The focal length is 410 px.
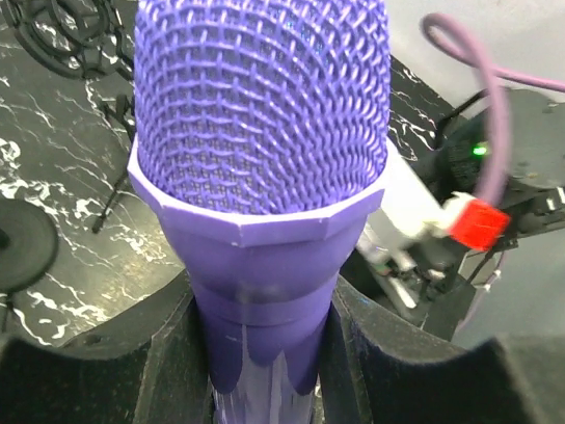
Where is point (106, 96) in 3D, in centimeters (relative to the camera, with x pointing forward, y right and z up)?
(55.6, -24.5, 16.1)

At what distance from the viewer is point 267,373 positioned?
10.4 cm

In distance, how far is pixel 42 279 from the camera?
0.46 meters

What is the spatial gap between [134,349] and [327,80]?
0.168ft

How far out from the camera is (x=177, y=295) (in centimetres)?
10.1

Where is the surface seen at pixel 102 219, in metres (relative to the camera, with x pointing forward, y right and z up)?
(0.503, -0.227, -0.010)

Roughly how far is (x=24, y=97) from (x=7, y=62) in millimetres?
54

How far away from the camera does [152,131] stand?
69mm

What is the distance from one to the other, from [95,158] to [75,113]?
0.226 feet

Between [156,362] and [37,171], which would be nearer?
[156,362]

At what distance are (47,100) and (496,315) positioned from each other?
75.7cm

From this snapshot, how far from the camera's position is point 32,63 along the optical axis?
0.53 metres

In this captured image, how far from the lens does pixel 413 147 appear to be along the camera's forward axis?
28.72 inches

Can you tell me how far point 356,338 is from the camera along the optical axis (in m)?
0.08

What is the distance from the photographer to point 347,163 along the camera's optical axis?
0.07 metres

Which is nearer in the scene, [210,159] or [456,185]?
[210,159]

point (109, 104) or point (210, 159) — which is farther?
point (109, 104)

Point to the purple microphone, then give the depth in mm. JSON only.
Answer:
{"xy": [261, 100], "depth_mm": 61}
